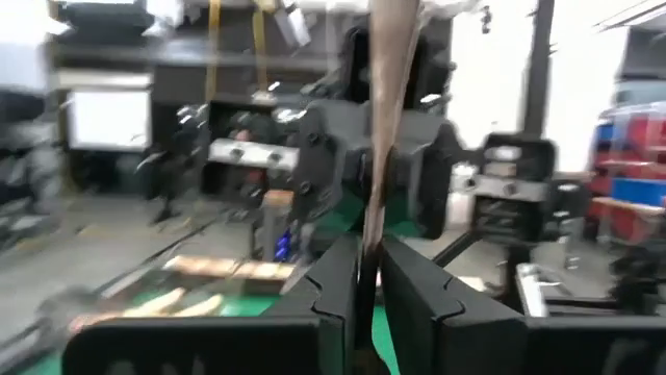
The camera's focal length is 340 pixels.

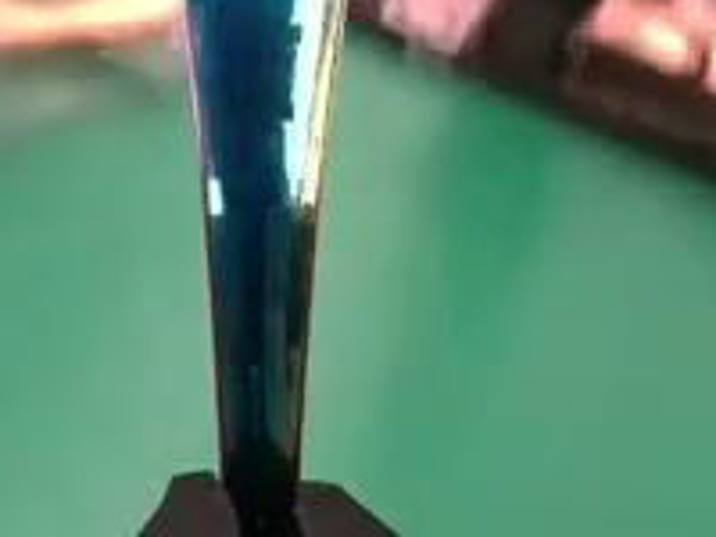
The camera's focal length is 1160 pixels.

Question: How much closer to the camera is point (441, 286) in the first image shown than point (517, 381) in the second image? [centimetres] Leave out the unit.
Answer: 48

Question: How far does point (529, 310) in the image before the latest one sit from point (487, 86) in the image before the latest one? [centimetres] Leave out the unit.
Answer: 432

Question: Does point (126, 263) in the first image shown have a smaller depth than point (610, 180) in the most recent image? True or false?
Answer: false

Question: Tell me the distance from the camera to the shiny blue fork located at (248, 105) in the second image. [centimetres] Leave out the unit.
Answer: 9

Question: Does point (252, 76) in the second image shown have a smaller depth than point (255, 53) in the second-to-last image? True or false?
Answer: true

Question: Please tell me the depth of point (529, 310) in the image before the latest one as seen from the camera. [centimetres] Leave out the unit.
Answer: 58

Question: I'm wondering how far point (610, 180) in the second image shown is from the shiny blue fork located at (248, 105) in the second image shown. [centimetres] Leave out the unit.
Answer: 59

